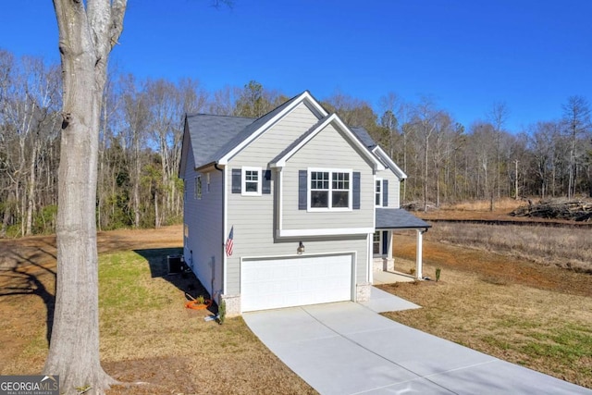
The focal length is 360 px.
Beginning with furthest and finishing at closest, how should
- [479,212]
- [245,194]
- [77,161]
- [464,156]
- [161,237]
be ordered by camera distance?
[464,156]
[479,212]
[161,237]
[245,194]
[77,161]

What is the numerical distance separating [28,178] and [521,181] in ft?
207

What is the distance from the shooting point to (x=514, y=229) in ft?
84.2

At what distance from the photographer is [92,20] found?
6168mm

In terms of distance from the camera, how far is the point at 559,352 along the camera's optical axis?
8.16m

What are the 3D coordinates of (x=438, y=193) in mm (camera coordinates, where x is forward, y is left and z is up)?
(47625, -18921, 490)

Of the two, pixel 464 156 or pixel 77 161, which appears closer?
pixel 77 161

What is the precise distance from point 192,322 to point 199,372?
3339mm

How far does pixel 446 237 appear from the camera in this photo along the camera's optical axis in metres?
25.1

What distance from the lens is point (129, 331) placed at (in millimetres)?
9562

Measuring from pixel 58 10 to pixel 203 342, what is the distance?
24.1 feet

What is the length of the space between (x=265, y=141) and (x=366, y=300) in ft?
21.2

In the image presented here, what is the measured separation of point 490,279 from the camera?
51.8 feet

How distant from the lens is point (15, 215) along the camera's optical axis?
95.7ft

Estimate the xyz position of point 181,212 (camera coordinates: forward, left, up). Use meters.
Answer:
(37.25, 11.83, -1.53)

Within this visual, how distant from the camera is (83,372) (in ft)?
19.3

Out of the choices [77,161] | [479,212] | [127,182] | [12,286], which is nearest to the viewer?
[77,161]

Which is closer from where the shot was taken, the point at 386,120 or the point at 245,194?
the point at 245,194

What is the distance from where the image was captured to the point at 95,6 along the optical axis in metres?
6.23

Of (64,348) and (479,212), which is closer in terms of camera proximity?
(64,348)

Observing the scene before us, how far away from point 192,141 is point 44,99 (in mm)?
22207

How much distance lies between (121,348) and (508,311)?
11250 millimetres

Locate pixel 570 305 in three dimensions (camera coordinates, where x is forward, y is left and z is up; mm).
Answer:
(12047, -9185, -3624)
